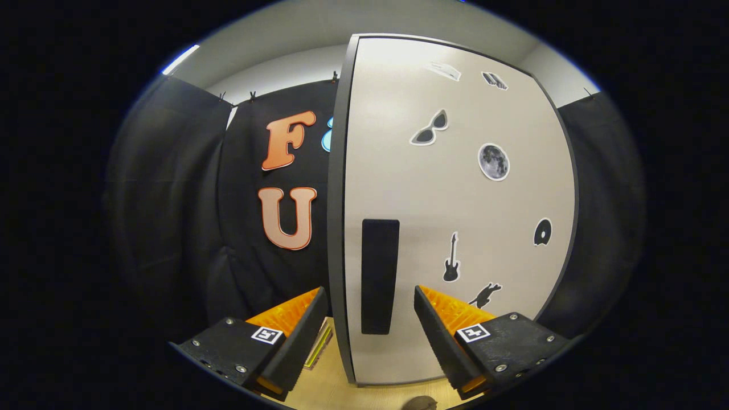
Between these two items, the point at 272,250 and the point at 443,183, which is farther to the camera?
the point at 272,250

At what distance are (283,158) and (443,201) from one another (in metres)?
0.779

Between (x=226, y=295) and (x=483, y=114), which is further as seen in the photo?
(x=226, y=295)

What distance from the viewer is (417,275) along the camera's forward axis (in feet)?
0.552

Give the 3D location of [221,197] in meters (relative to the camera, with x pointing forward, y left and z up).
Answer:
(0.737, 0.762, 0.086)

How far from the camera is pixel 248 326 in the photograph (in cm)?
6.6

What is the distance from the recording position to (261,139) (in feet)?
2.440

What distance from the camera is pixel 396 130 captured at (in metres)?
0.160

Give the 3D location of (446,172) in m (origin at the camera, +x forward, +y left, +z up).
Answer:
(0.163, -0.073, 0.043)

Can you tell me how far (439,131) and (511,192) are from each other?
0.359ft

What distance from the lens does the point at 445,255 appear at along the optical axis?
0.169 metres

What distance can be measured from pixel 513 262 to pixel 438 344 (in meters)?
0.162

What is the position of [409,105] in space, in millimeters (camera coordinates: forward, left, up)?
(157, -41, 125)

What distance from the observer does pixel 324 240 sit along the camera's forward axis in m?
0.724

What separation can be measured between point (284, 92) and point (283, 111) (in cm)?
18.5

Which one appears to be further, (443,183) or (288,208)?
(288,208)

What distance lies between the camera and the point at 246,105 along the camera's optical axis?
740mm

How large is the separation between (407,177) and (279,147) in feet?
2.590

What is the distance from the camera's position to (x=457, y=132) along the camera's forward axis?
159 millimetres

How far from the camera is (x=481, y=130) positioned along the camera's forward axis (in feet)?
0.516

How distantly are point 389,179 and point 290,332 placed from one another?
0.509 ft
